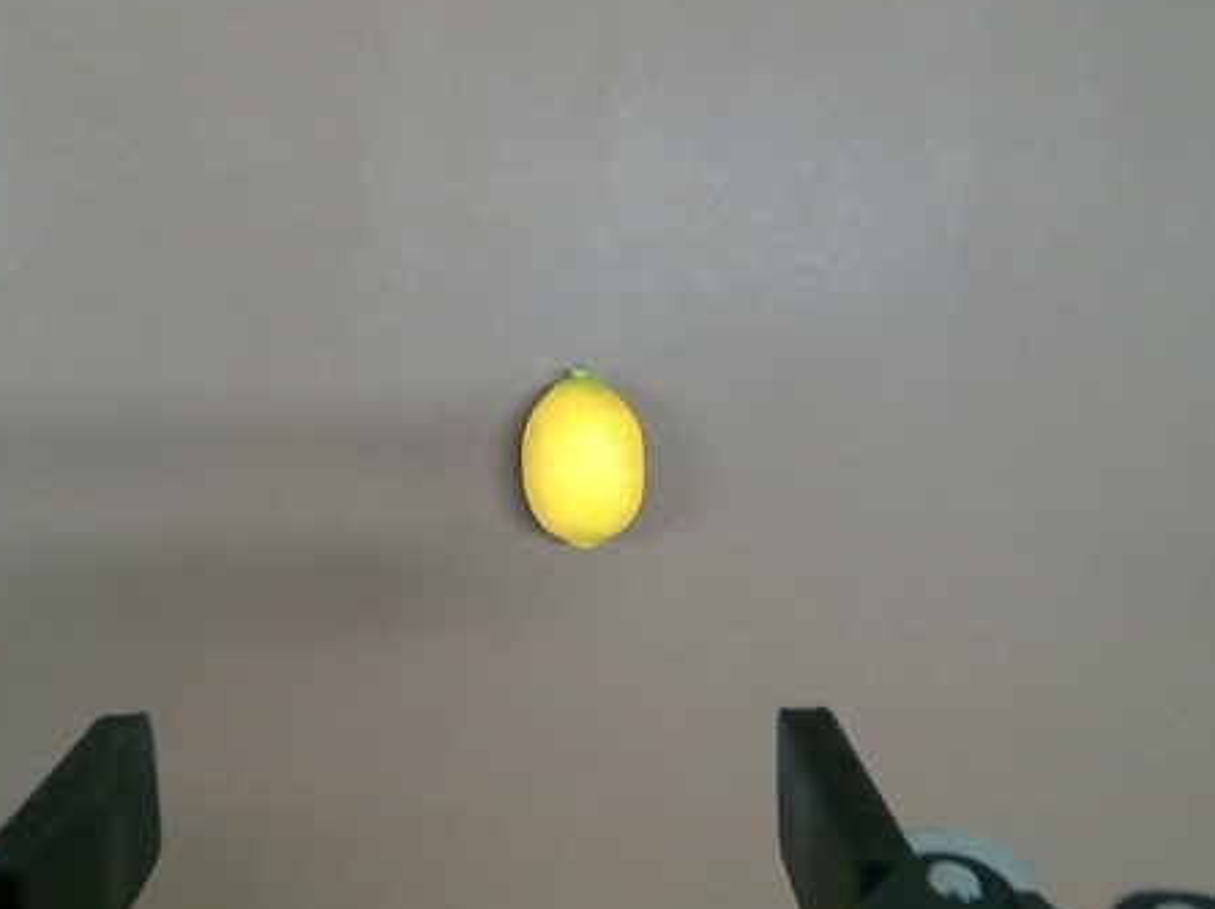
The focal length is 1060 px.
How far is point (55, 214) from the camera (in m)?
0.586
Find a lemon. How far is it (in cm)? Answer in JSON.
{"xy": [582, 459], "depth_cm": 53.4}
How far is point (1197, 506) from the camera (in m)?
0.597
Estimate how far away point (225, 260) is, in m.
0.588
